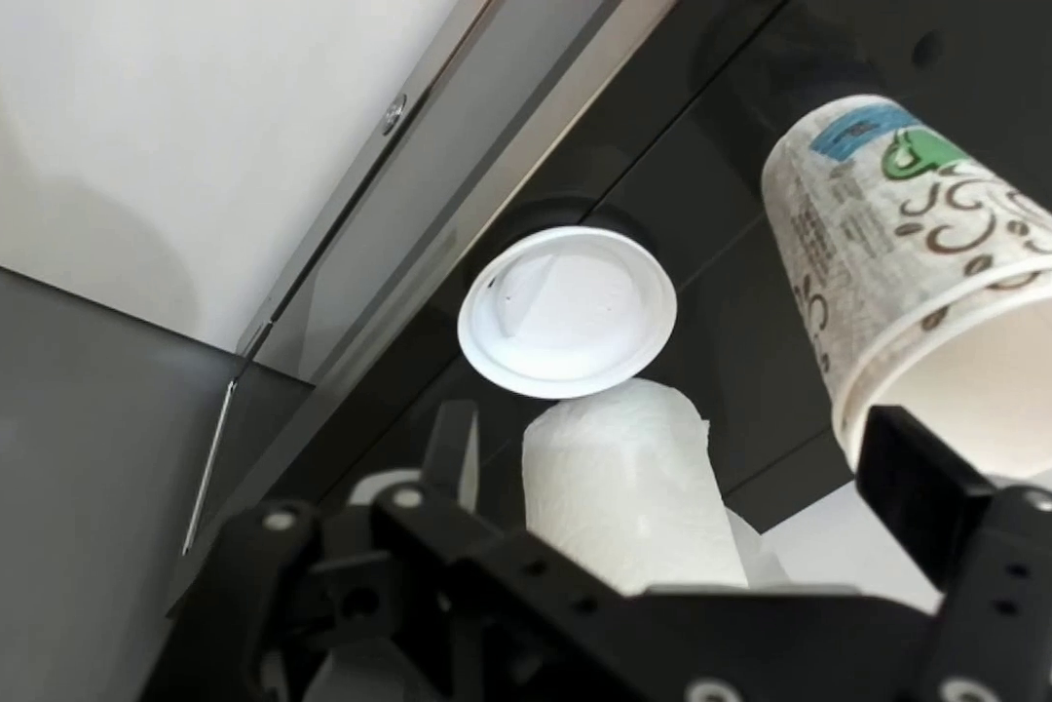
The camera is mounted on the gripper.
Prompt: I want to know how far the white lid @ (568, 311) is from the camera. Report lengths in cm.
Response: 32 centimetres

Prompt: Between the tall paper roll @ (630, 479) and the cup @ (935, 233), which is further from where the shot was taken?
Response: The tall paper roll

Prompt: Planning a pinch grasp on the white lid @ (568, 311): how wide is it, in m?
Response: 0.09 metres

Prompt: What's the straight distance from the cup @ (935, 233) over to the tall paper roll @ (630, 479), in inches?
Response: 7 inches

